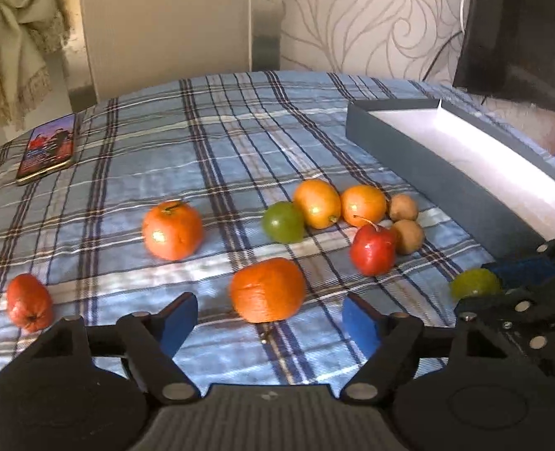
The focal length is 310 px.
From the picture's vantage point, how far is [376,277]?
188 mm

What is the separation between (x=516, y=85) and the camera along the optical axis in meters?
0.669

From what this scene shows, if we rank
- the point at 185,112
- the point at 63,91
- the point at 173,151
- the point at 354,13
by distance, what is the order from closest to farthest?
1. the point at 173,151
2. the point at 185,112
3. the point at 63,91
4. the point at 354,13

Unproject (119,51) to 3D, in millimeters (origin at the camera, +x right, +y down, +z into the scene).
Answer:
(-266, -297, 418)

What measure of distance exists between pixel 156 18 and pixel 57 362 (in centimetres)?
53.1

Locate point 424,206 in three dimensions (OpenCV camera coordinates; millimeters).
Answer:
(125, -16, 244)

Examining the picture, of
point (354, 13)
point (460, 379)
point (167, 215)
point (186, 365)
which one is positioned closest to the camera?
point (460, 379)

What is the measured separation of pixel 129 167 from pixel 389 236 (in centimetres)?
23.9

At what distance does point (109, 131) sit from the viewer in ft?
1.108

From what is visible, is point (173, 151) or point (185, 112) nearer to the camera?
point (173, 151)

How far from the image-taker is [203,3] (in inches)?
16.19

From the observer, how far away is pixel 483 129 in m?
0.320

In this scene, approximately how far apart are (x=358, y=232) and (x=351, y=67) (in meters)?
0.574

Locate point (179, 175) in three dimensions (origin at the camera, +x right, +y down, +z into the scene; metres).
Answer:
(-0.087, -0.045, 0.266)

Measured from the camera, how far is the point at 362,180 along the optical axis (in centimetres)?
26.7

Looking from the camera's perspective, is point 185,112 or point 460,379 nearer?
point 460,379

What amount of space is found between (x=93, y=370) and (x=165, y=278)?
5.00 inches

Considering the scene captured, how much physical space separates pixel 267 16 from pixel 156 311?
50.4 cm

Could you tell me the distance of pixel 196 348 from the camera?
5.74 inches

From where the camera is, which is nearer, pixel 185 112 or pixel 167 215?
pixel 167 215

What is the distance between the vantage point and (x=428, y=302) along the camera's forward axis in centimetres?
16.8

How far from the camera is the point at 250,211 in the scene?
0.762 feet

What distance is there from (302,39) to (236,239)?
52.2 centimetres
